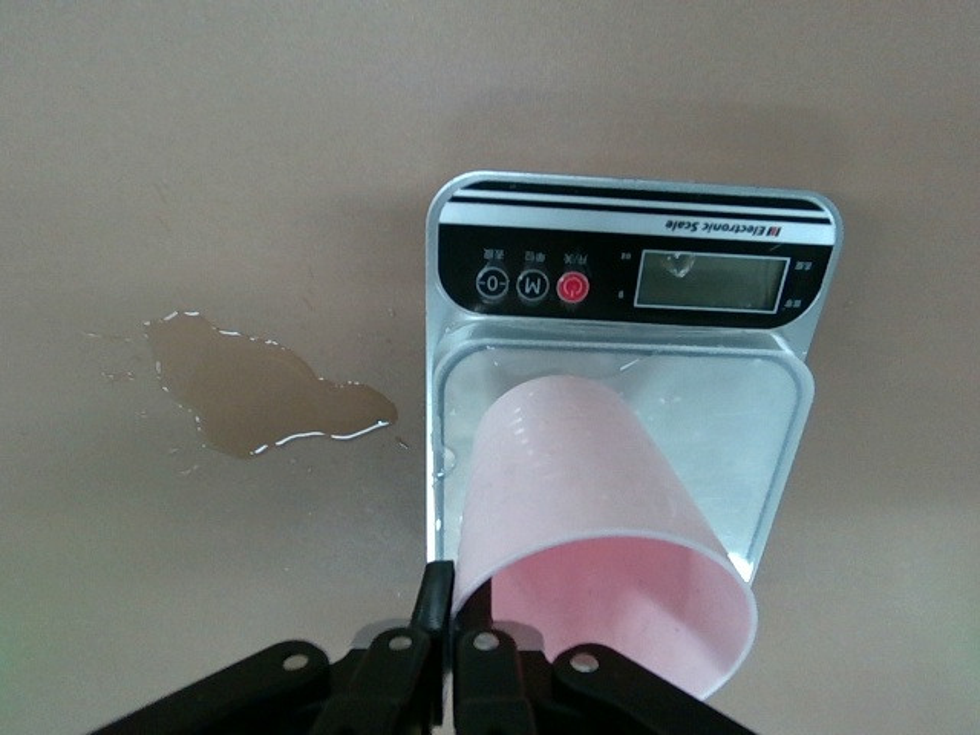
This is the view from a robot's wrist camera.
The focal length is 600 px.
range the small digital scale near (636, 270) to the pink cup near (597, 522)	12.2 centimetres
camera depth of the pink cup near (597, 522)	11.8 centimetres
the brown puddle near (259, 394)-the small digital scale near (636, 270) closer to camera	the small digital scale
